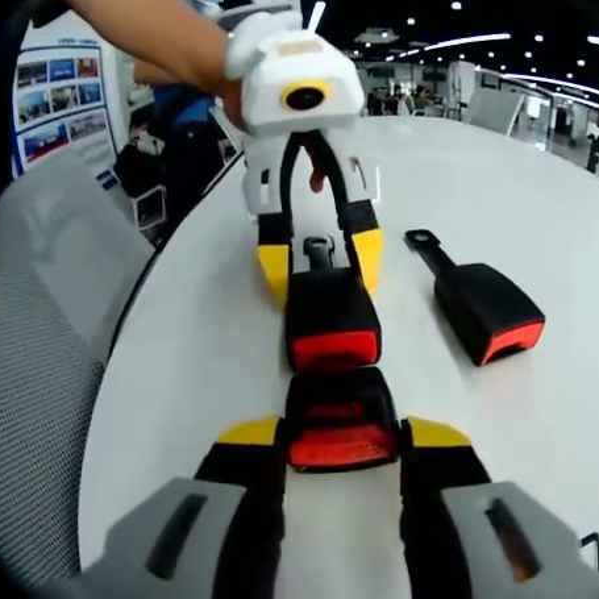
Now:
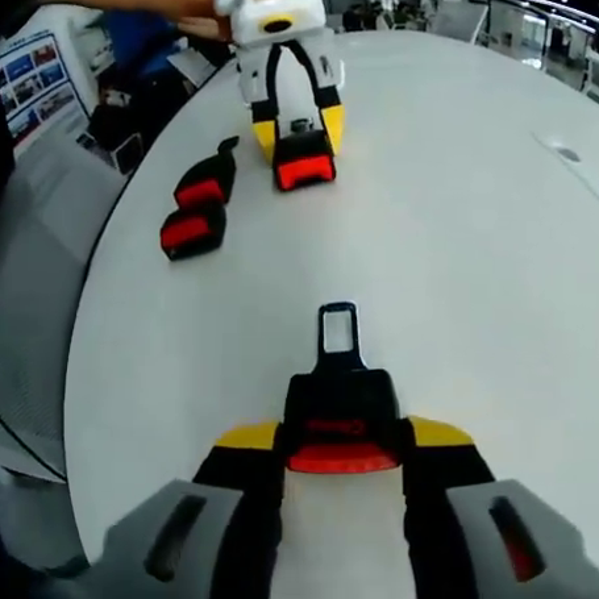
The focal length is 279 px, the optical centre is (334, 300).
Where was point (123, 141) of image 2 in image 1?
[146, 190]
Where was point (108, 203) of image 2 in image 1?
[128, 281]
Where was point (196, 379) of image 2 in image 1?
out of view
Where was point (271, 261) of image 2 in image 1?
hidden
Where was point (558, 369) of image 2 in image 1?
out of view
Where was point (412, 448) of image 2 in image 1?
on the gripper
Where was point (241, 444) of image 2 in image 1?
on the gripper
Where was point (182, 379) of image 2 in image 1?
out of view
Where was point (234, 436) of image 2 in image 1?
on the gripper
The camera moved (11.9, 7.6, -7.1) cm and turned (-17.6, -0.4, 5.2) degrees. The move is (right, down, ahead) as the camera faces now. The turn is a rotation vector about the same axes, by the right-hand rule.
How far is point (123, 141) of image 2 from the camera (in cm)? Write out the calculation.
In image 1: (146, 190)
Lens distortion: too large to triangulate
Depth ~ 114.5 cm
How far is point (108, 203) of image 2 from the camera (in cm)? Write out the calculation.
In image 1: (128, 281)
Lens distortion: too large to triangulate
Depth ~ 30.4 cm
